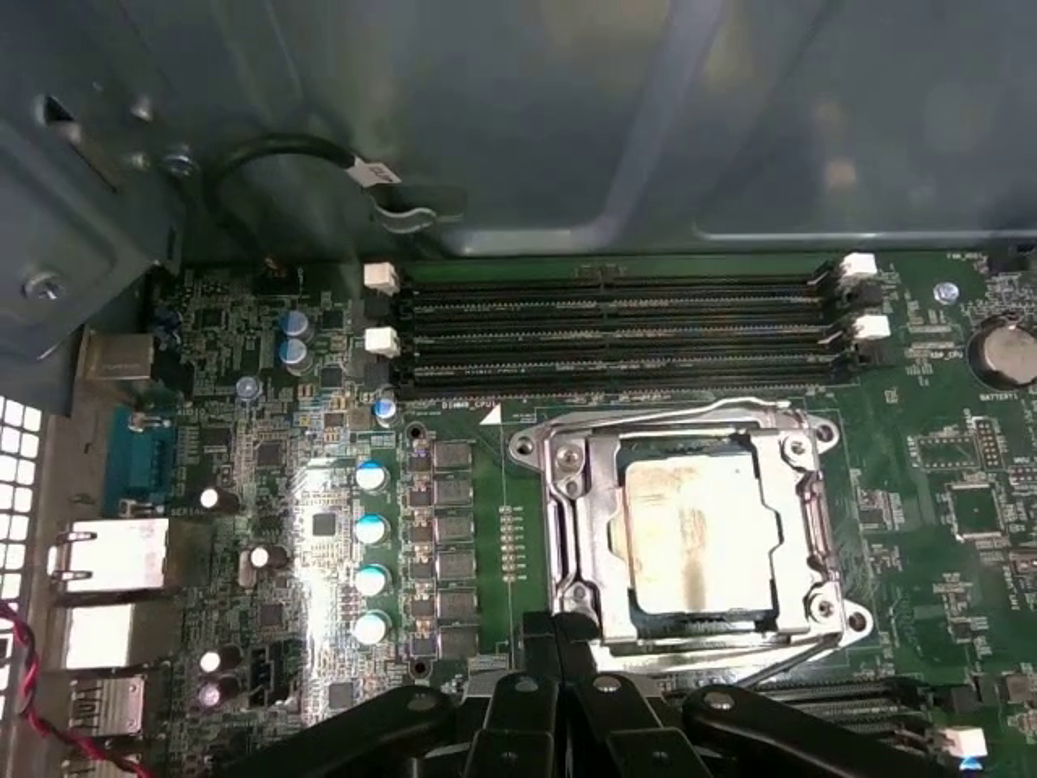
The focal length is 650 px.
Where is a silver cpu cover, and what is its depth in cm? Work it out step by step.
Position in the image: (689, 535)
Edge pixels: (550, 560), (824, 510)
Span in pixels = sqrt((824 - 550)^2 + (560 - 510)^2) = 279 px
Actual span ≈ 8.2 cm
Distance = focal length * actual span / span in pixels = 650 * 8.2 / 279 = 19.1 cm
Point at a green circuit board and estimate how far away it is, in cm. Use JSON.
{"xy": [930, 474], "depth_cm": 19.9}
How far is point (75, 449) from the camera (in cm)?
16.0
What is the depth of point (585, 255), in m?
0.212
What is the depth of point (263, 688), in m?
0.165
